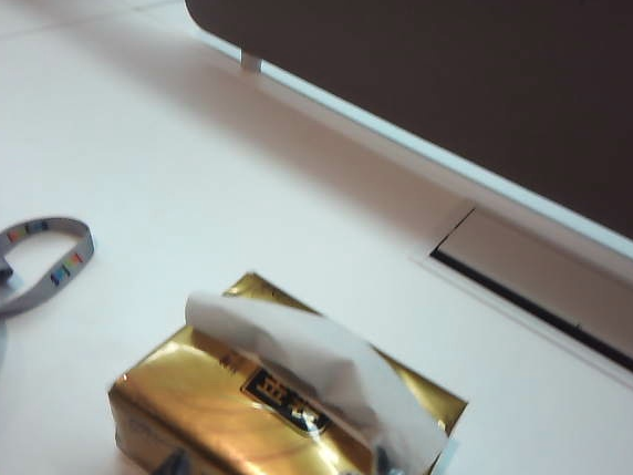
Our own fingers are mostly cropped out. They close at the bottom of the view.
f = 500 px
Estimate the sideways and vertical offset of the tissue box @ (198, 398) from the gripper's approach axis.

left: 2.0 in, then down: 3.2 in

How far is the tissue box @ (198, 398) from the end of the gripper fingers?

around 5.2 in

